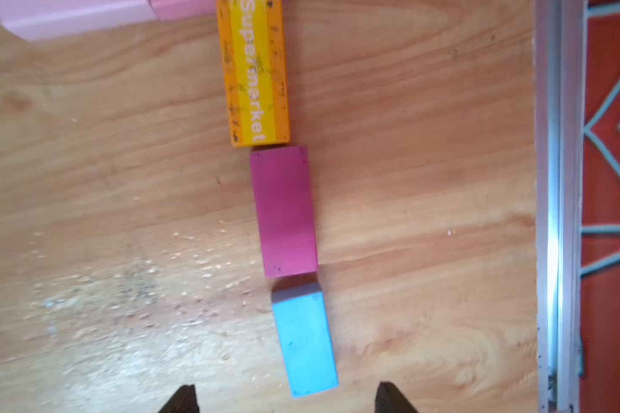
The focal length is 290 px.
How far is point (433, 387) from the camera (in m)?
0.194
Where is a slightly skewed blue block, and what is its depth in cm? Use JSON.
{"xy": [305, 343], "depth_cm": 16.1}
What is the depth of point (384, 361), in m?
0.187
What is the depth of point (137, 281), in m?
0.160
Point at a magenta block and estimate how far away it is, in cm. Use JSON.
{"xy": [284, 211], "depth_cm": 14.5}
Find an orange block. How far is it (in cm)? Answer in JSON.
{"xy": [254, 71], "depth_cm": 13.2}
